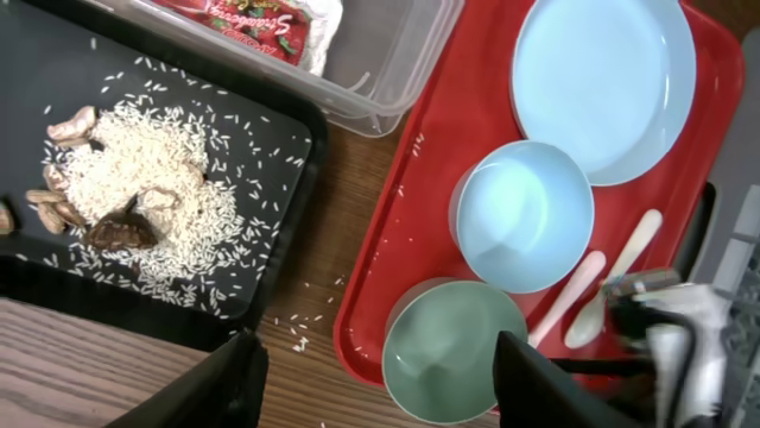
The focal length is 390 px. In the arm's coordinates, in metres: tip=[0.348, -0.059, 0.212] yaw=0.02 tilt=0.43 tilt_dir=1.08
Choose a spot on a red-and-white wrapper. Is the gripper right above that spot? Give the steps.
Red-and-white wrapper: pixel (286, 27)
Going straight down, the gripper lands at: (320, 233)
Offset right in the picture ≈ -0.025 m
Offset up in the picture ≈ 0.149 m
Picture right, in the arm's axes = (cos(yaw), sin(yaw)) = (cos(0.02), sin(0.02)) = (1.000, 0.020)
Picture up, in the arm's axes = (-sin(yaw), cos(yaw)) = (-0.020, 1.000)
Move = offset right × picture right + offset up × picture up = -0.025 × (1.000, 0.020) + 0.149 × (-0.020, 1.000) = (-0.028, 0.148) m
Goal = tip + move = (0.348, -0.059) + (-0.028, 0.148) = (0.320, 0.089) m
Distance to move = √((-0.028)² + 0.148²) = 0.151 m
Lined up (within 0.02 m)? 0.151 ≥ 0.02, so no
